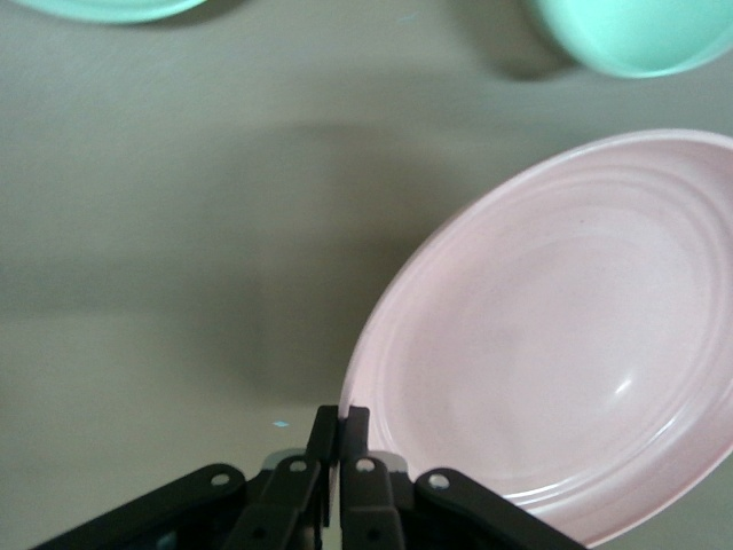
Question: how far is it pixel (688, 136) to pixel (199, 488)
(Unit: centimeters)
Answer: Roughly 17.2 cm in a straight line.

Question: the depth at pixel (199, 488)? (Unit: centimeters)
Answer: The camera is 10.6 cm from pixel (199, 488).

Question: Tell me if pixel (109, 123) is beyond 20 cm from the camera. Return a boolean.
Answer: True

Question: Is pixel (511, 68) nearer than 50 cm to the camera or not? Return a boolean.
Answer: True

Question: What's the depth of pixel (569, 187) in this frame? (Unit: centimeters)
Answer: That's 14.8 cm.

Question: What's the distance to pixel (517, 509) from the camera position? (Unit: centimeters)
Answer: 10.0 cm from the camera.

